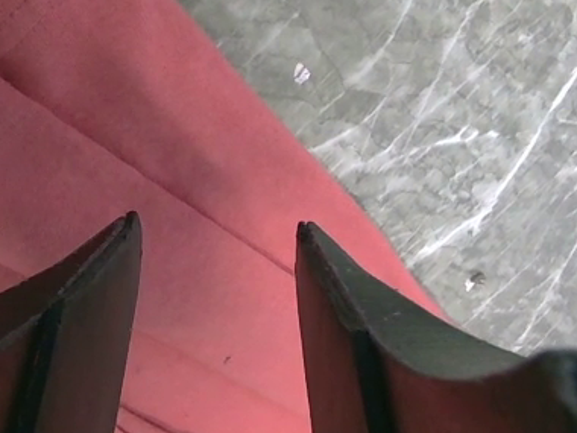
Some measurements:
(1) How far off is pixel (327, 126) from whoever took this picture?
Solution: 217 mm.
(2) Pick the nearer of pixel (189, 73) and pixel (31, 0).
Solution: Pixel (31, 0).
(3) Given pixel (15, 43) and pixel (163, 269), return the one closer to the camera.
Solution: Pixel (15, 43).
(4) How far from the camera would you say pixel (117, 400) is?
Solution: 126 mm.
